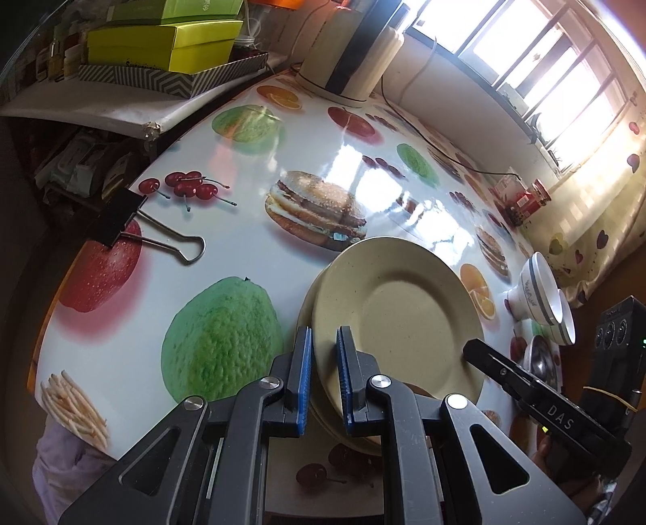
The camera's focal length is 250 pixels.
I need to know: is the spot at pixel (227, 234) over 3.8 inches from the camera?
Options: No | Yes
Yes
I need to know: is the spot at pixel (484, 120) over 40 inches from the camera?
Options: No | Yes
No
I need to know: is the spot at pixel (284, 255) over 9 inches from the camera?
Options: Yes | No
No
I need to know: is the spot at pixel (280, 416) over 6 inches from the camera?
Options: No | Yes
No
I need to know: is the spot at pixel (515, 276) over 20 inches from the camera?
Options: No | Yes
No
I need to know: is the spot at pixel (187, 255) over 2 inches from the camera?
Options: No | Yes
Yes
